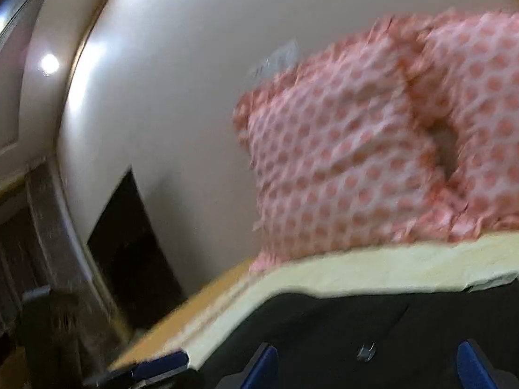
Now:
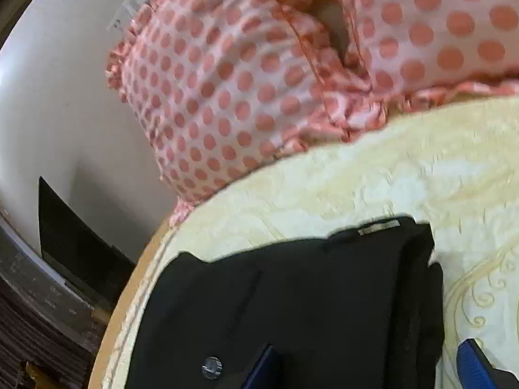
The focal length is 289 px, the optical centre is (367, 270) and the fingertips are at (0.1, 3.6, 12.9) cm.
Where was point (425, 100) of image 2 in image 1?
[508, 224]
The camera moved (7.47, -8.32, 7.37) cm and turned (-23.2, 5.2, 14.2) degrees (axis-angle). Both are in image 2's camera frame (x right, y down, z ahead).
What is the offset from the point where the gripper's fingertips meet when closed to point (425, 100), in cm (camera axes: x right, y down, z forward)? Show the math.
Match in image 1: (508, 224)
Lens distortion: too large to triangulate
Estimated depth ≈ 27.0 cm
Right of the camera ≈ 6.3 cm
Down from the camera ≈ -18.4 cm
From the fingertips = (right, down, depth) - fingertips = (6.3, -18.4, 27.0) - (0.1, 3.6, 12.9) = (6.2, -22.0, 14.1) cm
Would the fingertips close on that exact spot? no
